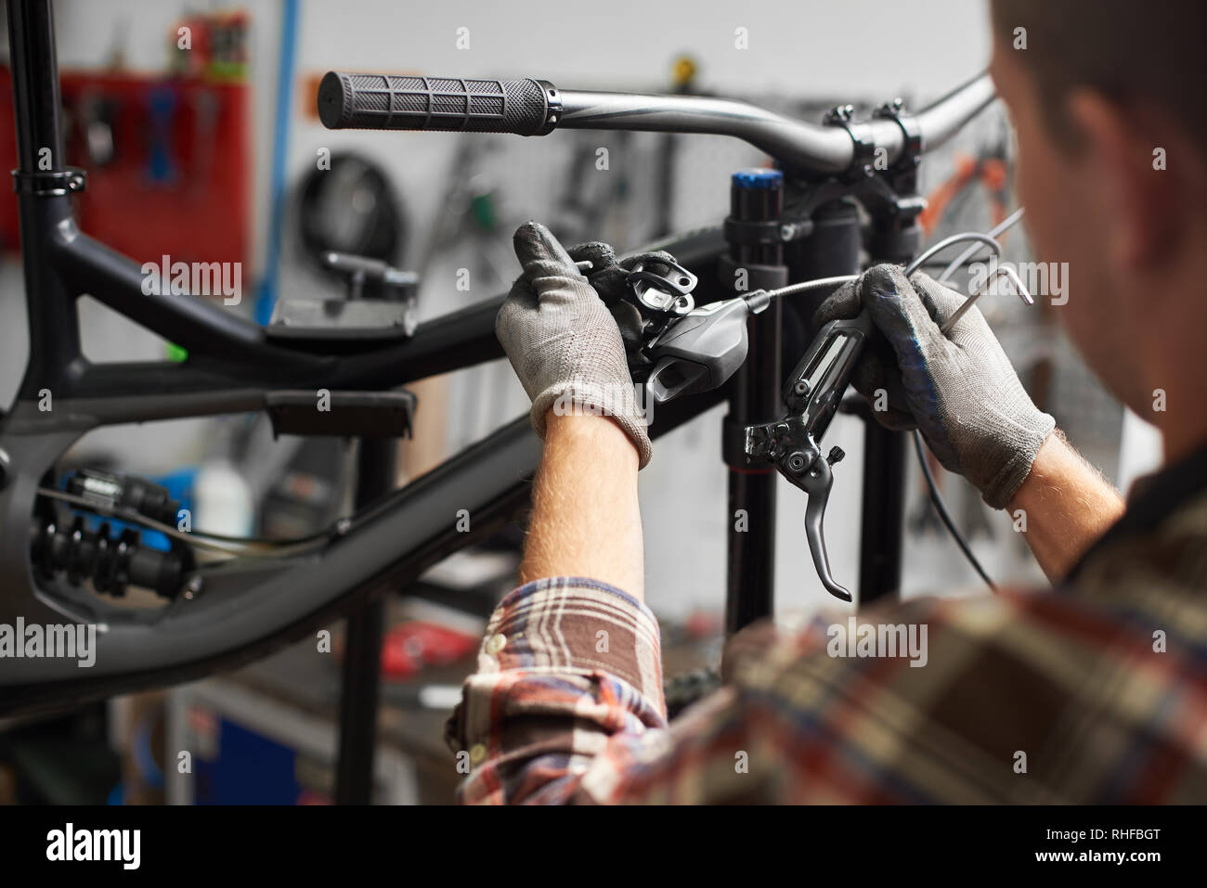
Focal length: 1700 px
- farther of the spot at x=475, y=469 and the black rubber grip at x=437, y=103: The spot at x=475, y=469.
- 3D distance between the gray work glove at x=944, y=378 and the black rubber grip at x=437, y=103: 0.334 metres.
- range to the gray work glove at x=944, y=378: 0.996 metres.
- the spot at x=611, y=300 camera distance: 0.973 metres.
